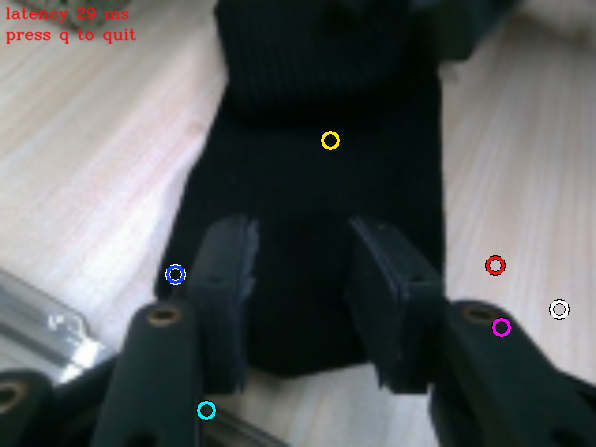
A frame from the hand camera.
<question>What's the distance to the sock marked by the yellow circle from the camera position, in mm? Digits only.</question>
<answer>123</answer>
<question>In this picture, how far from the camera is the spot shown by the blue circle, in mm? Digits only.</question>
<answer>96</answer>
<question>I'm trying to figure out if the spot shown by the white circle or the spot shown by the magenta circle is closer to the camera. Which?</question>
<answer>spot shown by the magenta circle</answer>
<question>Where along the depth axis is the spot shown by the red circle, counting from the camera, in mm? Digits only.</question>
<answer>141</answer>
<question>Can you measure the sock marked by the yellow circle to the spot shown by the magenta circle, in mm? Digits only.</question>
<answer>73</answer>
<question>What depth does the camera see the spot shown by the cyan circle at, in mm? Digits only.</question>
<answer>93</answer>
